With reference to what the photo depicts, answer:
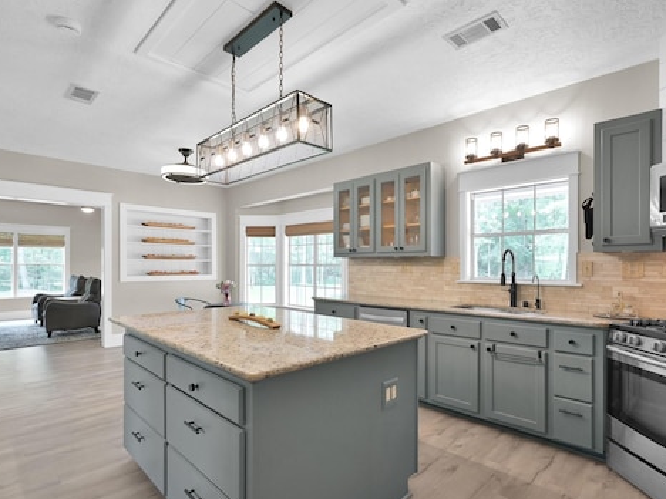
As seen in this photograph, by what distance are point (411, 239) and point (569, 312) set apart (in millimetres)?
1596

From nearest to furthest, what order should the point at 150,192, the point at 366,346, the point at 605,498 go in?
the point at 366,346 → the point at 605,498 → the point at 150,192

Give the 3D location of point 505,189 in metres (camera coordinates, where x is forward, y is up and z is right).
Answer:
(3.72, 0.56, 1.66)

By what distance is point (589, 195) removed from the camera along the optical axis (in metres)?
3.14

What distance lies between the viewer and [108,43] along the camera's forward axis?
2843 mm

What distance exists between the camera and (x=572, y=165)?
323 centimetres

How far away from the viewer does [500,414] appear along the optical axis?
295 centimetres

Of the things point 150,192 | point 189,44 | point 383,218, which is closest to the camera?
point 189,44

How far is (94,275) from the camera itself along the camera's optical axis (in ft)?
34.9

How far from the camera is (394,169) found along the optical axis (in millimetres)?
4413

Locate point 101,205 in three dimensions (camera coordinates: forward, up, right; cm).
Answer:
(620, 67, -356)

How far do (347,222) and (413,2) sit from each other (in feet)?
9.18

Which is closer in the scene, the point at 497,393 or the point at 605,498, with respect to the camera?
the point at 605,498

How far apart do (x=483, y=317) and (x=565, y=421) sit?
2.90ft

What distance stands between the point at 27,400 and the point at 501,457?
14.0 ft

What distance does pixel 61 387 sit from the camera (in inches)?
165

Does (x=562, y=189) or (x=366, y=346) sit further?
(x=562, y=189)

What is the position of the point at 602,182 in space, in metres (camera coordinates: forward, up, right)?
(2.84, 0.49, 1.98)

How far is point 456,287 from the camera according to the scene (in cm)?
398

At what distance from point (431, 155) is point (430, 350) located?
6.97 feet

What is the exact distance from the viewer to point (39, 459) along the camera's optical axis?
8.65ft

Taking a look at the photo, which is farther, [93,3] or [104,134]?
[104,134]

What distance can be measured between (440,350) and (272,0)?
2807mm
